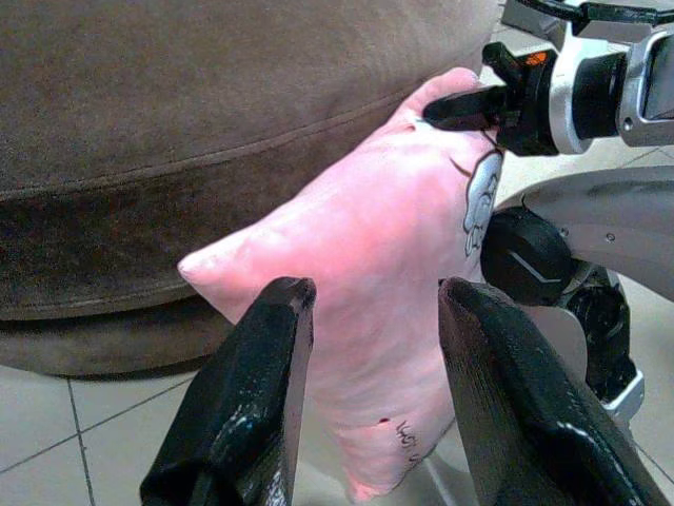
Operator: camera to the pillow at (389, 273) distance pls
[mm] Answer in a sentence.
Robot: The pillow at (389, 273) sits 261 millimetres from the camera.
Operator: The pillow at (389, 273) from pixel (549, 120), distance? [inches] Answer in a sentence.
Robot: From the pillow at (389, 273) to pixel (549, 120) it is 5.3 inches.
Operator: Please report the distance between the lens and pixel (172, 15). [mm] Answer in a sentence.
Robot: Pixel (172, 15) lies at roughly 299 millimetres from the camera.
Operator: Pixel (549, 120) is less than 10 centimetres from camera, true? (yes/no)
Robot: No
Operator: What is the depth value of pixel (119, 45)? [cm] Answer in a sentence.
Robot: Relative to the camera, pixel (119, 45) sits at a depth of 28.2 centimetres.
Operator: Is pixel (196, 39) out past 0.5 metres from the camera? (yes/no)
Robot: No
